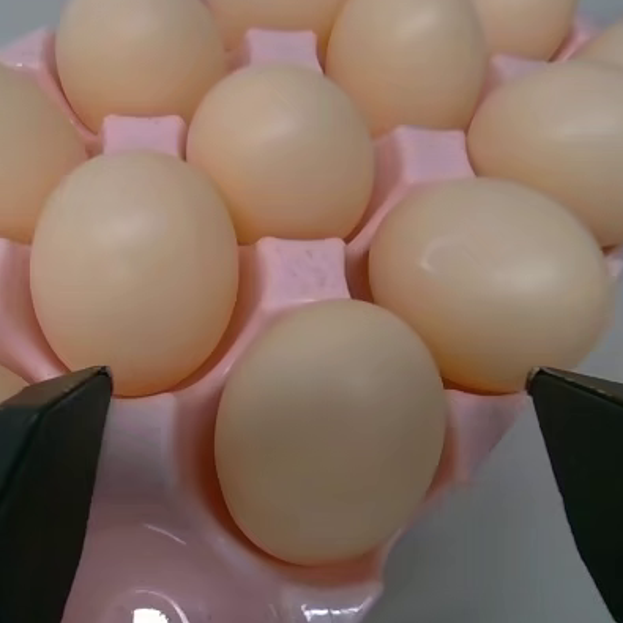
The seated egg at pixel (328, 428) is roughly 3.6 centimetres across.
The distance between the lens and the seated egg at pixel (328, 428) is 9.1 centimetres.
